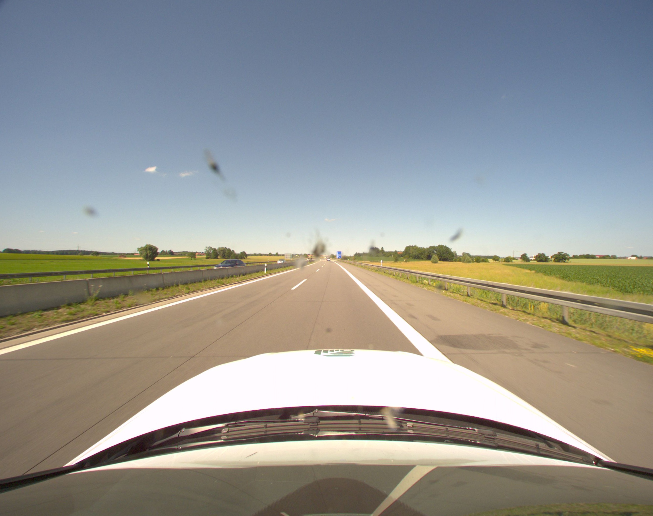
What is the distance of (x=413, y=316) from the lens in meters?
6.22

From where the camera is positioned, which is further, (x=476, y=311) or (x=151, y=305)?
(x=151, y=305)

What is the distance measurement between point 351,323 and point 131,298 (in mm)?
8414

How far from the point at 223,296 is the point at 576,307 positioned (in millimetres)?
10815

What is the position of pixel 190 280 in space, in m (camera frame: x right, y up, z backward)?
(-7.96, -1.32, -13.81)

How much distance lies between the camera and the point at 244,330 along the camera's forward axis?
17.1 ft

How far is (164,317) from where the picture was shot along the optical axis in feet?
21.9

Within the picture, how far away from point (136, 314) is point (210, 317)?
2493 mm

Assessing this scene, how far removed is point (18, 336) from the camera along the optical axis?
515 cm

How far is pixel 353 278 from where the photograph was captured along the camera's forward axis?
19.0 meters

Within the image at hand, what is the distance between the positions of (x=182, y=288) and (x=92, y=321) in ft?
18.3

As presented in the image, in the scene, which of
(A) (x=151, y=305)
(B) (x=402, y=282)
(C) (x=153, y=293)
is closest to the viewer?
(A) (x=151, y=305)

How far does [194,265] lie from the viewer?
34684 millimetres

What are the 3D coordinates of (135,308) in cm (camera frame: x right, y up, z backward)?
(-662, -172, -826)

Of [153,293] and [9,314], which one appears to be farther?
[153,293]

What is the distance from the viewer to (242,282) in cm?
1748

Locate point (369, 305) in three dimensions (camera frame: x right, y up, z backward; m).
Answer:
(1.22, -1.54, -7.81)

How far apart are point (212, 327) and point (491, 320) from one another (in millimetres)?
6448

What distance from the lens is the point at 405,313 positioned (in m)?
6.65

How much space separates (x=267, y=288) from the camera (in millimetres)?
12720

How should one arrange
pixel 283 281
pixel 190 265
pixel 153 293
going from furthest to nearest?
1. pixel 190 265
2. pixel 283 281
3. pixel 153 293

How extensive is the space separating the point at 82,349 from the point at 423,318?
690 centimetres

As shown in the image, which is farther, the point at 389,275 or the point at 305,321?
the point at 389,275
